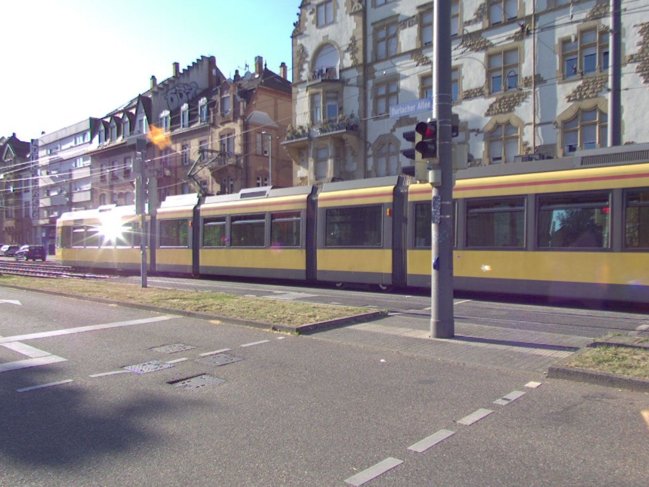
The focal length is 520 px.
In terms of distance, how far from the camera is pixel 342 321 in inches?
359

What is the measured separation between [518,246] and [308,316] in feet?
18.1

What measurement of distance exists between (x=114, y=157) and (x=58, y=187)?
636 inches

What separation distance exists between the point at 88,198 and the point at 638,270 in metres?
62.5

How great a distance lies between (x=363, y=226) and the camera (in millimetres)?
18078

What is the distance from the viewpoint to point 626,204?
10.4 meters

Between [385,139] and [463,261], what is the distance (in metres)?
20.6

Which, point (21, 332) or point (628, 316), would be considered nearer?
point (21, 332)

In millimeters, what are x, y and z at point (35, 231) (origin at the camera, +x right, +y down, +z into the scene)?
(-41405, -1760, 75473)

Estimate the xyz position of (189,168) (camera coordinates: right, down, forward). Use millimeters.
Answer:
(-12266, -6599, 47518)

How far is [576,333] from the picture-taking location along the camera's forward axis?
7.98 metres

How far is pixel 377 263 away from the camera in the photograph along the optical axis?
14.6 meters

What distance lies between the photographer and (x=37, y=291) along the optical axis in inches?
637

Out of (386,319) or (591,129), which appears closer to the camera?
(386,319)

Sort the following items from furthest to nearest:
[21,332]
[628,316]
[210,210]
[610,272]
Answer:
[210,210], [610,272], [628,316], [21,332]

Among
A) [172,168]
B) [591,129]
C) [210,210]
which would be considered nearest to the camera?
[210,210]

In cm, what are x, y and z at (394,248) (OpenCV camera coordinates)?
(194, 12, 1428)

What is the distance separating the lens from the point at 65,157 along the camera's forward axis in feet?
219

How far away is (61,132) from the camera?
2661 inches

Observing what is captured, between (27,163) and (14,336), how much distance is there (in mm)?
79441

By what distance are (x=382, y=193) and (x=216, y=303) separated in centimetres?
576

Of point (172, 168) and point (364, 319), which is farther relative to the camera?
point (172, 168)

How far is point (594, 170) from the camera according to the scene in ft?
35.4
